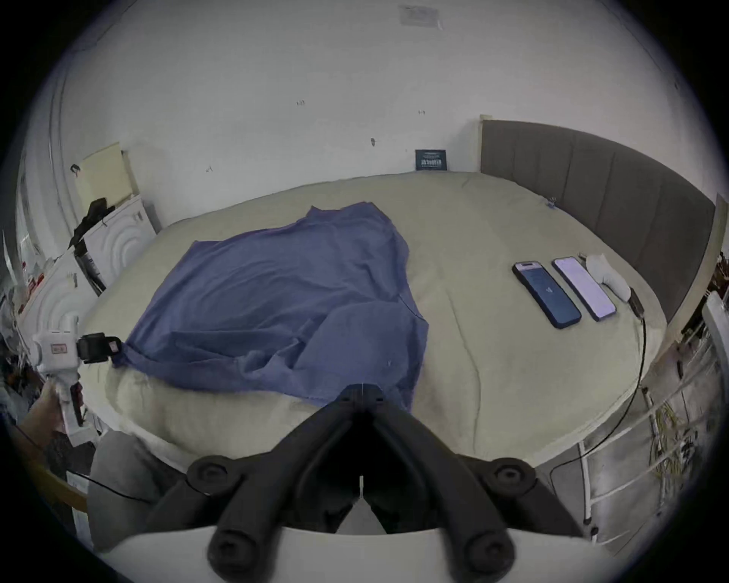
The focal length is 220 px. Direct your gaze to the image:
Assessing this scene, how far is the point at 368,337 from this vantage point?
0.250 meters

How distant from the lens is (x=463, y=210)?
522 millimetres

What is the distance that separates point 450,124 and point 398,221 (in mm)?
893

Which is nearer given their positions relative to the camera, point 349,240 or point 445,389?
point 445,389

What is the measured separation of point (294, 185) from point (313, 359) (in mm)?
1126

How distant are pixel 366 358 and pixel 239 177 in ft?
4.237

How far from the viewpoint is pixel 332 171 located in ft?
3.416

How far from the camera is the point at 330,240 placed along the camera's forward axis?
17.87 inches

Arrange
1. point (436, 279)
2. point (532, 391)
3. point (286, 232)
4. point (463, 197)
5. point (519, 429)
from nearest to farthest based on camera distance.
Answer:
point (519, 429) → point (532, 391) → point (436, 279) → point (286, 232) → point (463, 197)

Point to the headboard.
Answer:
[591,177]

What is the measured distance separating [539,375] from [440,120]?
1.225 metres

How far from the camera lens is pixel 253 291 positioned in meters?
0.356

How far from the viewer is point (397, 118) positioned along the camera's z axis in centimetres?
86.7

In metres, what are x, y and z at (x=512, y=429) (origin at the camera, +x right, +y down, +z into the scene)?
(0.152, 0.141, 0.159)

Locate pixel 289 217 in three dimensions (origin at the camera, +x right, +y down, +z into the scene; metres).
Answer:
(-0.239, -0.236, 0.632)

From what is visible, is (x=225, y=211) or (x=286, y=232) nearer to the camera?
(x=286, y=232)

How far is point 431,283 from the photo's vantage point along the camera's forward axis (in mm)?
332

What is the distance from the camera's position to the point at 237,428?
18.8 centimetres
